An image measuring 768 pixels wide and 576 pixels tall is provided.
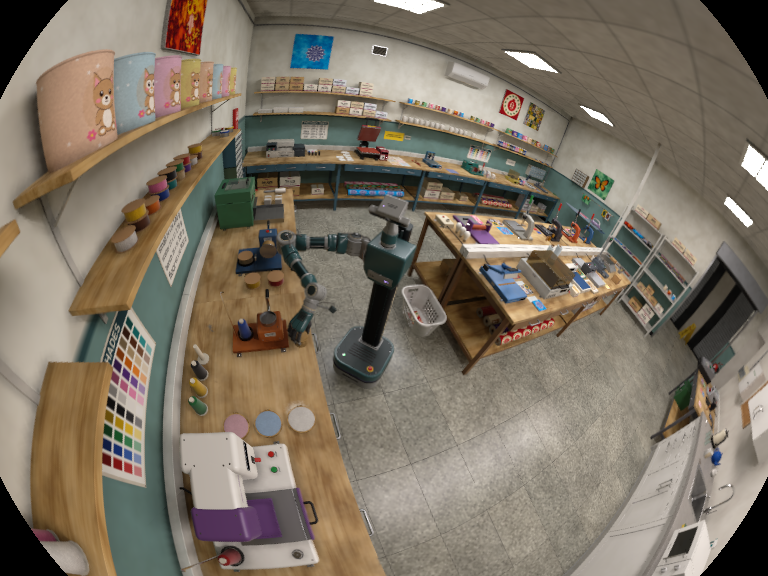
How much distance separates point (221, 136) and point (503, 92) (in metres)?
4.986

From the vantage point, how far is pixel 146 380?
0.636m

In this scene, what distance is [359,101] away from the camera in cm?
327.5

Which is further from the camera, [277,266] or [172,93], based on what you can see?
[277,266]

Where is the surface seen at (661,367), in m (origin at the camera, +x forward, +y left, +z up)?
(2.664, -5.285, -1.514)

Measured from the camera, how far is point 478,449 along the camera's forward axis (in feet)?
5.433

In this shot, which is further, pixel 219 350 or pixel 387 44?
pixel 387 44

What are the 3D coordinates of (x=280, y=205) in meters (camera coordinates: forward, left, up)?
(2.046, 0.902, 0.719)

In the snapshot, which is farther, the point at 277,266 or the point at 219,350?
the point at 277,266

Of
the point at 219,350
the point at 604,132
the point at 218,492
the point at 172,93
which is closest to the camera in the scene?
the point at 218,492

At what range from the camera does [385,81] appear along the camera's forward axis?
3.129m

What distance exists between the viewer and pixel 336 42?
2.460 m

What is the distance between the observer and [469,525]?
1.192 m

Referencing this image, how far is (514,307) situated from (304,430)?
61.01 inches

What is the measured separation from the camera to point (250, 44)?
2.056 meters

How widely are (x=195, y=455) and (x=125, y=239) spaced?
25.24 inches

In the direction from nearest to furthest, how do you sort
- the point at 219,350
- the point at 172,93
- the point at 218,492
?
the point at 218,492
the point at 172,93
the point at 219,350

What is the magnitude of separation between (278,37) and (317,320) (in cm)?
386.0

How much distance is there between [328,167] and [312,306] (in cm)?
289.8

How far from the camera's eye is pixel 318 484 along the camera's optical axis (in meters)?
0.739

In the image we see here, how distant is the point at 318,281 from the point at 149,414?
2.154 metres

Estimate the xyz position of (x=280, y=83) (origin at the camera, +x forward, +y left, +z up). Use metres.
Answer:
(2.551, 1.419, 2.804)

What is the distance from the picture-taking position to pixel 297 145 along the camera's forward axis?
3.273 meters
